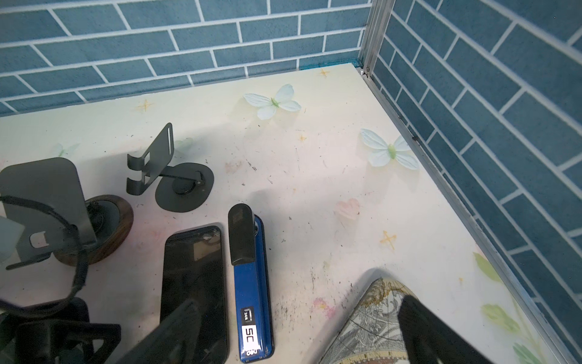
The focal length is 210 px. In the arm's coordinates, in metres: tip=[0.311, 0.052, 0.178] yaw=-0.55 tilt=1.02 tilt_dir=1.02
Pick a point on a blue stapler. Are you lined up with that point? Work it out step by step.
Blue stapler: at (245, 224)
Spot straight below the gripper: (295, 319)
Offset right in the picture ≈ -0.054 m
Offset up in the picture ≈ 0.085 m
Picture right, in the arm's axes = (cos(yaw), sin(yaw)) = (cos(-0.55), sin(-0.55)) = (0.853, -0.523)
Picture up, in the arm's axes = (-sin(yaw), cos(yaw)) = (0.523, 0.853)
Move = offset right · picture right + offset up · picture up = -0.054 · (0.853, -0.523) + 0.085 · (0.523, 0.853) = (-0.002, 0.101) m
New position = tip + move = (0.311, 0.052) + (-0.002, 0.101) = (0.309, 0.153) m
Length of the move = √((-0.002)² + 0.101²) = 0.101 m
Lined up (within 0.02 m)? 0.101 ≥ 0.02, so no
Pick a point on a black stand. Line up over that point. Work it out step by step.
Black stand: at (182, 191)
Spot straight below the gripper: (295, 319)
Offset right in the picture ≈ -0.168 m
Offset up in the picture ≈ 0.156 m
Picture right, in the arm's axes = (cos(yaw), sin(yaw)) = (cos(-0.55), sin(-0.55)) = (0.853, -0.523)
Picture up, in the arm's axes = (-sin(yaw), cos(yaw)) = (0.523, 0.853)
Move = offset right · picture right + offset up · picture up = -0.168 · (0.853, -0.523) + 0.156 · (0.523, 0.853) = (-0.062, 0.221) m
New position = tip + move = (0.311, 0.052) + (-0.062, 0.221) = (0.249, 0.273) m
Length of the move = √((-0.062)² + 0.221²) = 0.230 m
Lined up to begin with (within 0.02 m)? 0.230 ≥ 0.02, so no
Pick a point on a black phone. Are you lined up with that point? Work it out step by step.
Black phone: at (192, 279)
Spot straight below the gripper: (295, 319)
Offset right in the picture ≈ -0.124 m
Offset up in the picture ≈ 0.039 m
Picture right, in the arm's axes = (cos(yaw), sin(yaw)) = (cos(-0.55), sin(-0.55)) = (0.853, -0.523)
Picture up, in the arm's axes = (-sin(yaw), cos(yaw)) = (0.523, 0.853)
Move = offset right · picture right + offset up · picture up = -0.124 · (0.853, -0.523) + 0.039 · (0.523, 0.853) = (-0.085, 0.098) m
New position = tip + move = (0.311, 0.052) + (-0.085, 0.098) = (0.226, 0.150) m
Length of the move = √((-0.085)² + 0.098²) = 0.130 m
Lined up (within 0.02 m)? 0.130 ≥ 0.02, so no
